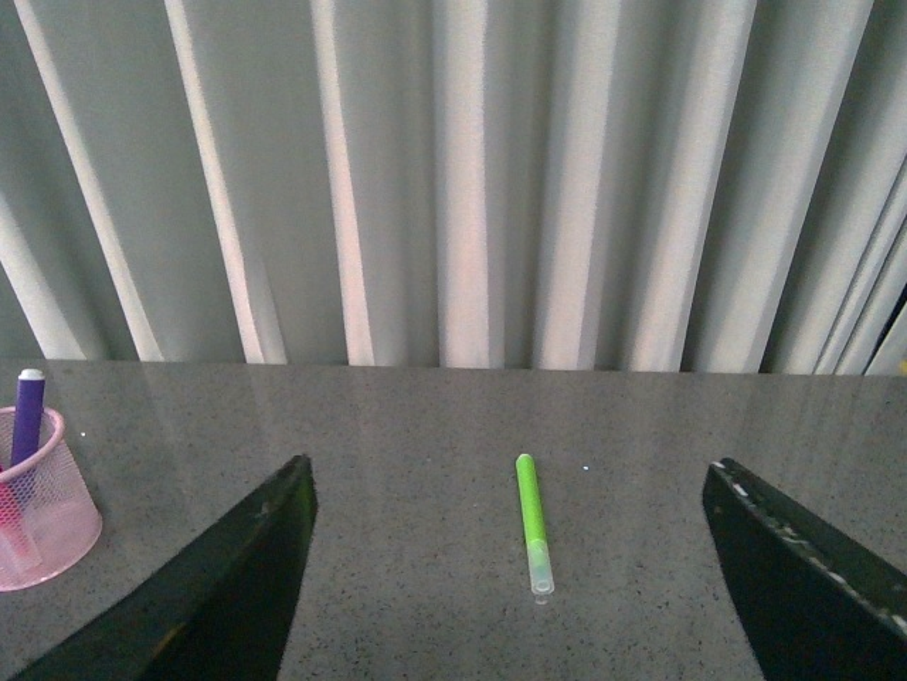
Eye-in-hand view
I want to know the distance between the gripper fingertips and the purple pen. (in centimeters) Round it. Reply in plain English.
About 42 cm from the purple pen.
